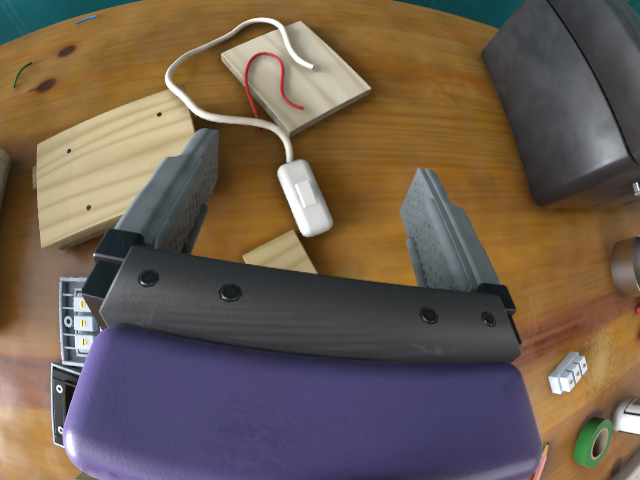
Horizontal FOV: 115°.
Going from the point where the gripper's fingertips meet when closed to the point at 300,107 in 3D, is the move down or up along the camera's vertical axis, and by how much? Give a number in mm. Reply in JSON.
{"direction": "up", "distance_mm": 70}

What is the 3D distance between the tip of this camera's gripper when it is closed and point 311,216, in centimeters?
6.7

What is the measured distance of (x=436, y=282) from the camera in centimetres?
11.5

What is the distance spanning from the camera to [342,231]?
0.759 ft

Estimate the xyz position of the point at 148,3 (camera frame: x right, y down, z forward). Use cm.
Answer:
(-19.1, -26.3, 25.0)

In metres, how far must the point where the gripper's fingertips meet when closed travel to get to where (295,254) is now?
0.078

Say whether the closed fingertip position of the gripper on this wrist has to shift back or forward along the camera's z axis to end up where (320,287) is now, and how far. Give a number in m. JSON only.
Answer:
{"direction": "back", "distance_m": 0.083}

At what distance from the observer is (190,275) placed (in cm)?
6.2

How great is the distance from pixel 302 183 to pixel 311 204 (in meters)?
0.016

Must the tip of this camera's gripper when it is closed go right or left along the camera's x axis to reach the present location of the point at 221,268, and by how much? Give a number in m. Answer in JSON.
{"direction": "left", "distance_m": 0.019}

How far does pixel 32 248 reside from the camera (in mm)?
184

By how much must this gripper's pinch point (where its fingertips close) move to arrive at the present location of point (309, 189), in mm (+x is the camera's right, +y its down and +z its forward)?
(-5, -2, 66)

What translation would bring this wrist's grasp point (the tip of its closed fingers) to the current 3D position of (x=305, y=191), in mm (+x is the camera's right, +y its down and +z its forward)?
(-8, 0, 65)

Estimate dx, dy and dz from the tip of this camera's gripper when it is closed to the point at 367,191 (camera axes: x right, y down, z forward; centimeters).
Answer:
(3.8, -0.4, 9.2)

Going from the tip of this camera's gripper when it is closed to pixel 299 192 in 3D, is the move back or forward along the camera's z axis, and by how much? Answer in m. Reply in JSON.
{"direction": "forward", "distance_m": 0.065}

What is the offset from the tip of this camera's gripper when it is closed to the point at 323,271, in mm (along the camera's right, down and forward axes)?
(4, 55, 73)

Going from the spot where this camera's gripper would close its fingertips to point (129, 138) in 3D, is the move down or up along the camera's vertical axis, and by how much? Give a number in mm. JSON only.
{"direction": "up", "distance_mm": 38}

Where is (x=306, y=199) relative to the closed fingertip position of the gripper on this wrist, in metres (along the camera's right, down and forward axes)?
(-0.007, 0.005, 0.065)
